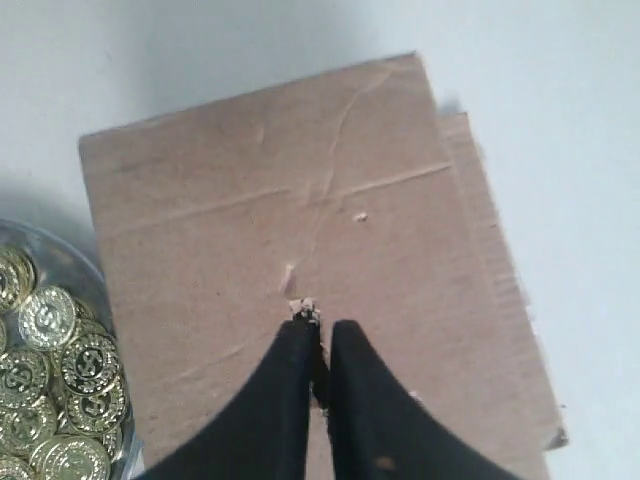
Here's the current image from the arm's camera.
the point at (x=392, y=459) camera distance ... 6.4 centimeters
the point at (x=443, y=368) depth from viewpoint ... 17.7 centimeters
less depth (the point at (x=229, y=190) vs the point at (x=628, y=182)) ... The point at (x=229, y=190)
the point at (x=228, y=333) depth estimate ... 17.9 centimeters
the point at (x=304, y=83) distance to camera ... 19.0 centimeters
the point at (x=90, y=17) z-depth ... 31.1 centimeters
